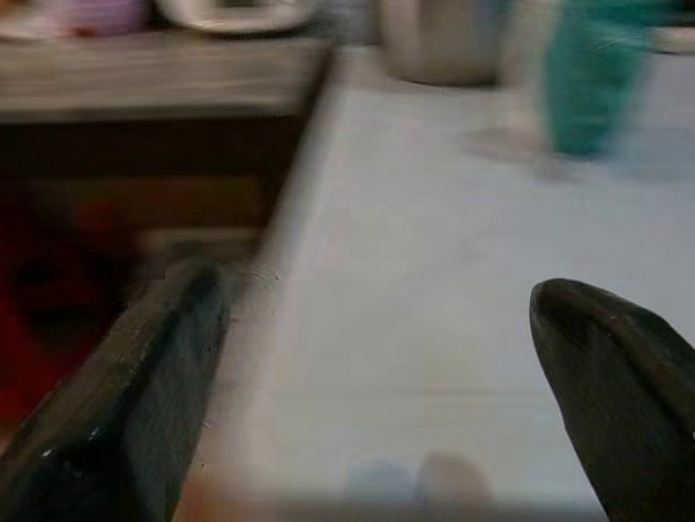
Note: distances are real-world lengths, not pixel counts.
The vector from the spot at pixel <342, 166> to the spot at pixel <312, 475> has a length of 23.6 cm.
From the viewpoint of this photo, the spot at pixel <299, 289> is 21.5 cm away.
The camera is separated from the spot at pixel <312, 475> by 13.8 cm.
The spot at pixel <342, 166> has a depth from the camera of 33.5 cm.
